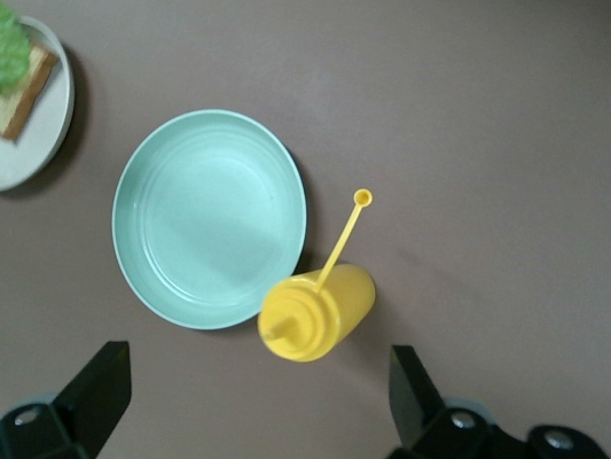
Operator: How much should the hand move in the plane normal to the approach direction to point right at the mint-green plate at (210, 212), in centimeters? Number only. Positive means left and up.
Robot: (+6.5, +1.0)
Operator: In a straight line, how far is the yellow squeeze bottle at (311, 310) from the fingertips, in centimeters? Number only.
Robot: 7.5
Operator: Measured only along the gripper's pointing direction, how far away from the fingertips is the mint-green plate at (210, 212), in centimeters? Number only.
Robot: 26.3
